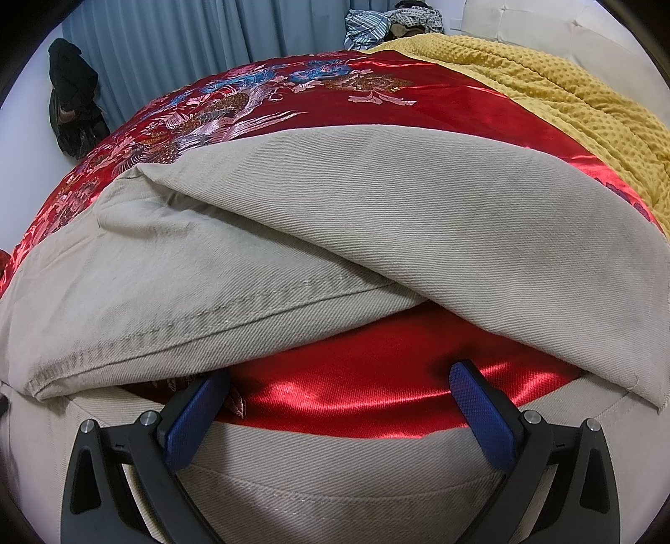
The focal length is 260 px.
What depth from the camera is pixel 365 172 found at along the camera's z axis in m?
0.081

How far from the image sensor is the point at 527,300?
0.067 meters

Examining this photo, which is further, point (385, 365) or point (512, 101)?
point (512, 101)

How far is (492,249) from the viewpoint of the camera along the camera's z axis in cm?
7.1

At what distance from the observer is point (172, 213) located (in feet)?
0.359

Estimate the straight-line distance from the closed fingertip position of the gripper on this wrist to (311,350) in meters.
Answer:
0.043

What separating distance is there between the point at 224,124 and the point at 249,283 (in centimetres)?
27.0

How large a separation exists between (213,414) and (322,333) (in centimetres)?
5.1

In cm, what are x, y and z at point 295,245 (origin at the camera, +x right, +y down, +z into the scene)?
(-1.5, -1.5, 8.9)

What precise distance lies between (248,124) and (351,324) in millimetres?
258

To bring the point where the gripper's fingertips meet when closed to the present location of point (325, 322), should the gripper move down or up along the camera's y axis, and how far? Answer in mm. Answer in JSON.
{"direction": "up", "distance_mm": 25}

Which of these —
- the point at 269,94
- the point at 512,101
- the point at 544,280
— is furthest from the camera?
the point at 269,94

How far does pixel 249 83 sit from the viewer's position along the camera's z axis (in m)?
0.431

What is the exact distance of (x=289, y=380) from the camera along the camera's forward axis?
0.291ft

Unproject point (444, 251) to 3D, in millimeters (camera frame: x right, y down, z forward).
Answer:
(32, -11, 73)

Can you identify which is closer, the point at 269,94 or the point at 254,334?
the point at 254,334

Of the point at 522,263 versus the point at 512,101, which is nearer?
the point at 522,263

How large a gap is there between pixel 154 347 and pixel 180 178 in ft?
0.272

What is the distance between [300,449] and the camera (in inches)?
2.83

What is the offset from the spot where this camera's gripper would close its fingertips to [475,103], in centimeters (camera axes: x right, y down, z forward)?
(17.3, -26.8, 9.6)

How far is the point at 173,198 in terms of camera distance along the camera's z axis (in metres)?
0.117

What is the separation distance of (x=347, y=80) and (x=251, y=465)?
1.549 ft

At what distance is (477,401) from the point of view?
71mm

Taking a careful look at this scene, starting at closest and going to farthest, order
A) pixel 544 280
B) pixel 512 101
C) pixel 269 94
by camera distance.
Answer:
pixel 544 280
pixel 512 101
pixel 269 94

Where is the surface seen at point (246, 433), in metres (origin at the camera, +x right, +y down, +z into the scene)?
(-0.032, 0.052, 0.076)

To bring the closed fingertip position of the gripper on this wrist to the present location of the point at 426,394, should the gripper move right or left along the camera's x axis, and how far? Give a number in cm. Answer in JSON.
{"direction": "right", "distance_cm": 3.2}

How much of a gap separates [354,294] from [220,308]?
4.4 centimetres
